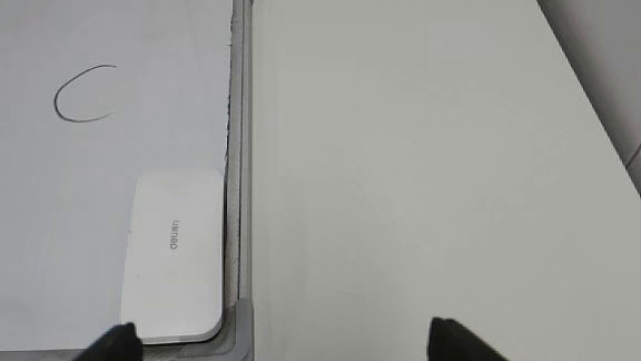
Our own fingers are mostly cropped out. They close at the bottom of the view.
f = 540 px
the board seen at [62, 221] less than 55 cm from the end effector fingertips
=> yes
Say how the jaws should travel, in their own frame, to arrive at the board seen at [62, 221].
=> left by 15.4 cm, then down by 7.5 cm, then forward by 27.3 cm
